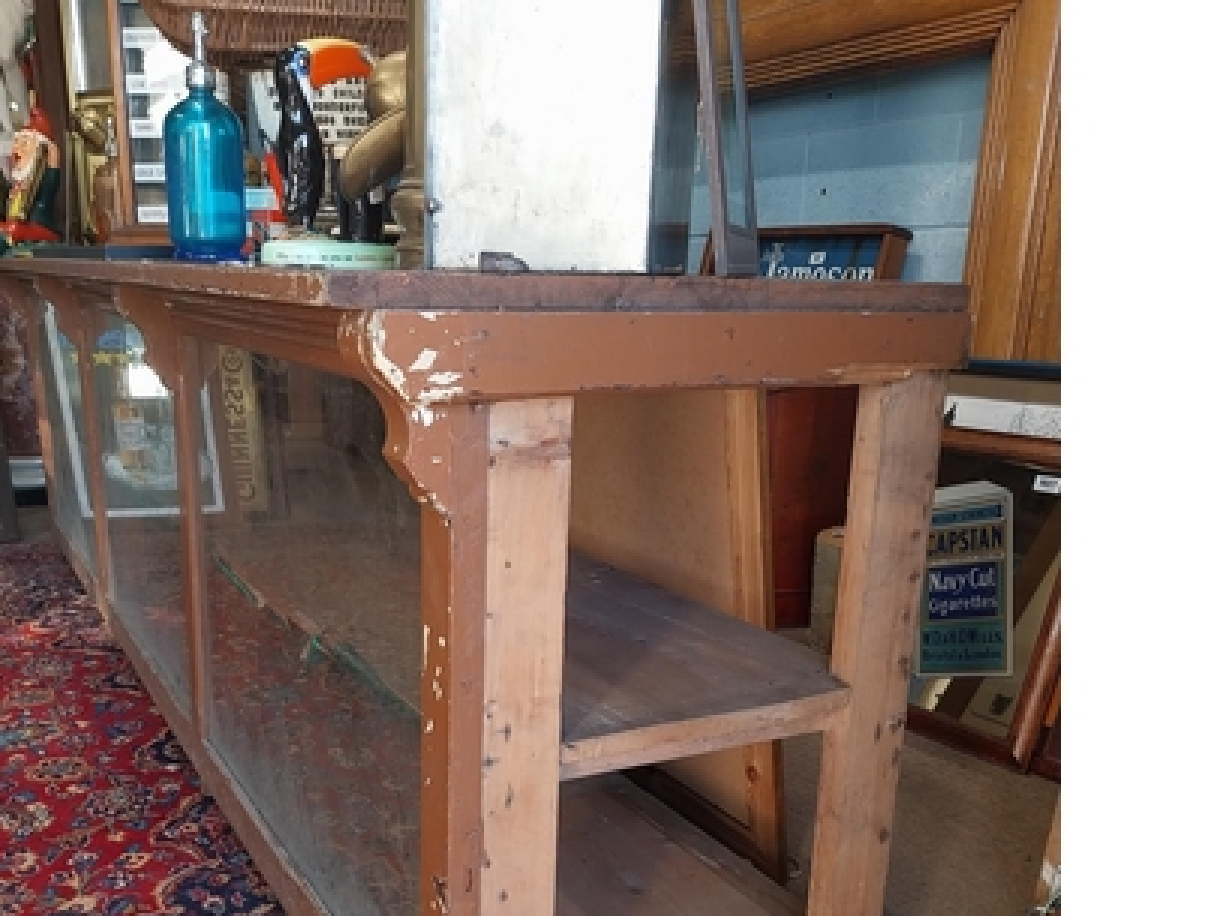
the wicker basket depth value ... 2.36 m
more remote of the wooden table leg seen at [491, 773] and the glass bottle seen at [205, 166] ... The glass bottle
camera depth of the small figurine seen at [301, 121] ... 2.10 m
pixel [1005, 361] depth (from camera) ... 2.51 m
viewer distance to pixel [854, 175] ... 2.94 m
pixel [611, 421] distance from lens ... 2.17 m
